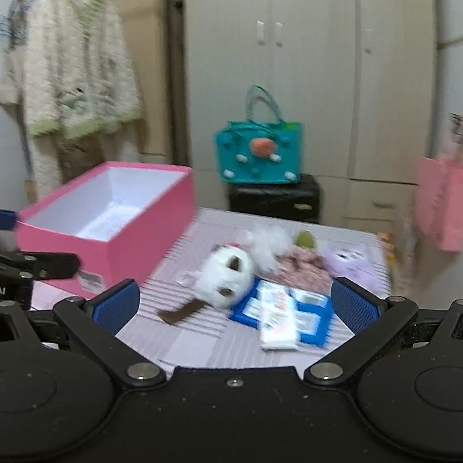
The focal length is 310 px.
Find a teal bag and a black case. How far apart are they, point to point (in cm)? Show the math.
Teal bag: at (260, 153), depth ≈ 101.6 cm
Black case: at (274, 200), depth ≈ 106.9 cm
Offset in the image plane ≈ 16.6 cm
Depth offset = 106.9 - 101.6 = 5.3 cm
Total distance = √(offset in the image plane² + depth offset²) = √(16.6² + 5.3²) = 17.4 cm
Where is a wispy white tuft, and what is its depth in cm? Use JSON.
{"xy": [266, 242], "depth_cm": 44.3}
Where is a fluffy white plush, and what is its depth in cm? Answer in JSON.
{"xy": [229, 277], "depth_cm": 37.6}
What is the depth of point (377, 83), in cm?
101.0
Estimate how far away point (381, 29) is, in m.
0.913
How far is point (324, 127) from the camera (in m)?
1.134
